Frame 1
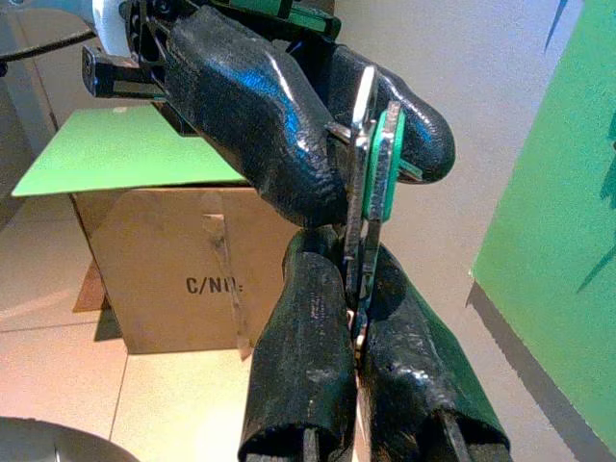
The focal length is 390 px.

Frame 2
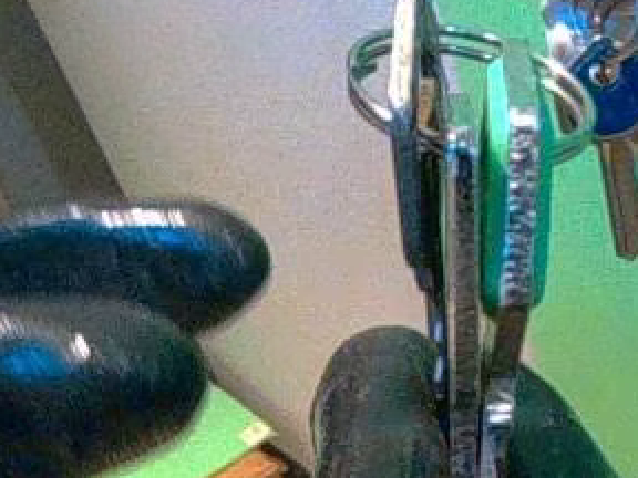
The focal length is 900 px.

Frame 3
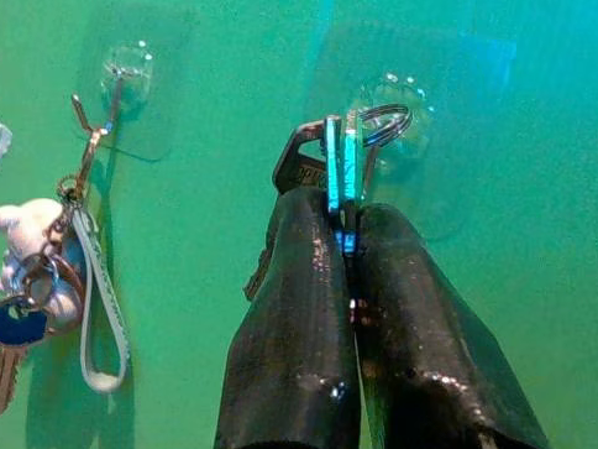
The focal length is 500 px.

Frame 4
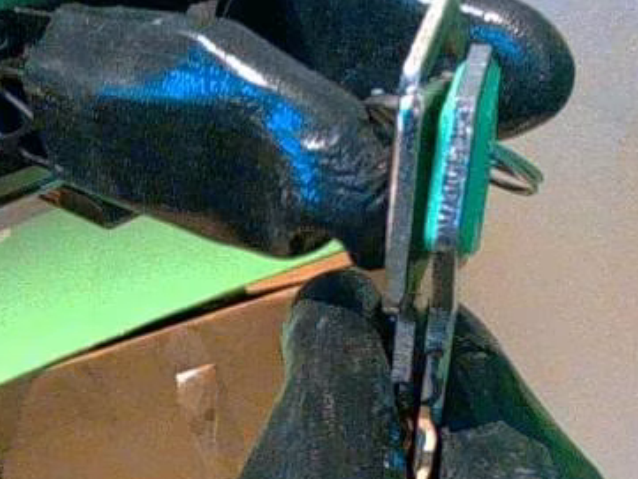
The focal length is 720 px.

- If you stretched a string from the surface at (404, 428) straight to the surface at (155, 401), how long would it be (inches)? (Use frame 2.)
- 1.6 inches
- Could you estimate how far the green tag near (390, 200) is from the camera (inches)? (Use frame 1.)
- 2.6 inches
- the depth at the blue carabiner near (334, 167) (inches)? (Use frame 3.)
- 3.7 inches
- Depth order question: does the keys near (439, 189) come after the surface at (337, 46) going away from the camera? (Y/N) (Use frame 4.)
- N
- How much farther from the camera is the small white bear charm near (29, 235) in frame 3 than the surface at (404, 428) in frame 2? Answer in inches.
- 4.0 inches
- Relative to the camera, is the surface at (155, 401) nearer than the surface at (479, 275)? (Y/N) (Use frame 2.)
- N
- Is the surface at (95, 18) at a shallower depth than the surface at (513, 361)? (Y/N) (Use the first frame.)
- Y
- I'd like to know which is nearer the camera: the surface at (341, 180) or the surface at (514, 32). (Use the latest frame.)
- the surface at (341, 180)
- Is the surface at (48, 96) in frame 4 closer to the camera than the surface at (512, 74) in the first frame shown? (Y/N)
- Y
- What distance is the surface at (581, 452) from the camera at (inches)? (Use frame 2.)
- 2.8 inches
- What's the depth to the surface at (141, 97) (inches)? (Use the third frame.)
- 7.2 inches
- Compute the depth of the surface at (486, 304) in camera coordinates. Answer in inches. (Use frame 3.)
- 5.3 inches
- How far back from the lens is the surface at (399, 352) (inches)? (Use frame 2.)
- 3.4 inches
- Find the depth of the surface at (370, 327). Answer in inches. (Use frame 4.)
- 3.1 inches
